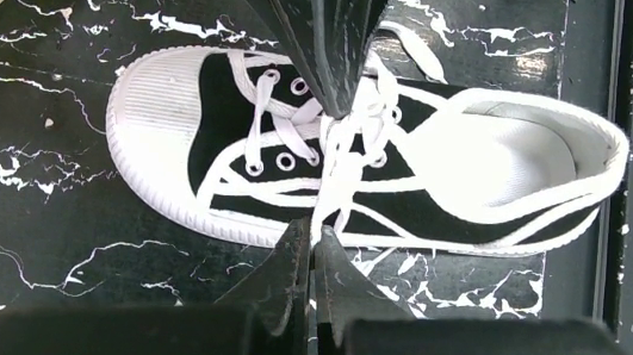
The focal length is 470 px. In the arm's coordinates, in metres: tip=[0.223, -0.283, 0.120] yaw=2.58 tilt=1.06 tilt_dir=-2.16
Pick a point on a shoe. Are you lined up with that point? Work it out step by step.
Shoe: at (223, 142)
Where the gripper would land, going straight down: (309, 249)
Gap right in the picture ≈ -0.042 m
Gap up in the picture ≈ 0.048 m
Picture right, in the arm's axes = (cos(yaw), sin(yaw)) = (cos(2.58), sin(2.58)) = (-0.846, 0.533)
Picture up, in the arm's axes = (-sin(yaw), cos(yaw)) = (-0.533, -0.846)
Move = gap right × picture right + gap up × picture up = -0.042 × (-0.846, 0.533) + 0.048 × (-0.533, -0.846) = (0.010, -0.063) m
New position = tip + move = (0.223, -0.283) + (0.010, -0.063) = (0.233, -0.346) m
Distance to move = √(0.010² + (-0.063)²) = 0.064 m
Lined up (within 0.02 m)? 0.064 ≥ 0.02, so no
